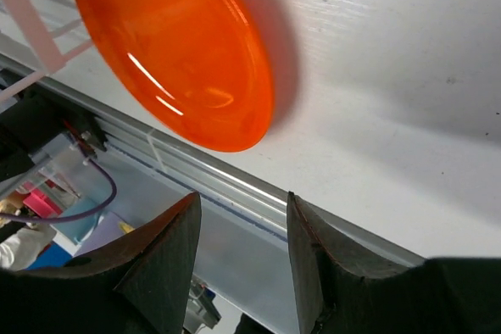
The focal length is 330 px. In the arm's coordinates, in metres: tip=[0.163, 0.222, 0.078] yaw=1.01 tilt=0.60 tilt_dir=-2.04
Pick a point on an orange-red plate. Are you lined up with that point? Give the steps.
Orange-red plate: pixel (171, 26)
Spot straight below the gripper: (317, 108)
Gap right in the picture ≈ -0.093 m
Gap up in the picture ≈ 0.023 m
Picture right, in the arm's axes = (cos(yaw), sin(yaw)) = (cos(1.01), sin(1.01)) = (0.532, 0.847)
Picture up, in the arm's axes = (-sin(yaw), cos(yaw)) = (-0.847, 0.532)
Move = gap right × picture right + gap up × picture up = -0.093 × (0.532, 0.847) + 0.023 × (-0.847, 0.532) = (-0.069, -0.067) m
Goal = tip + move = (0.163, 0.222) + (-0.069, -0.067) = (0.094, 0.155) m
Distance to move = √((-0.069)² + (-0.067)²) = 0.096 m
Lined up (within 0.02 m)? 0.096 ≥ 0.02, so no
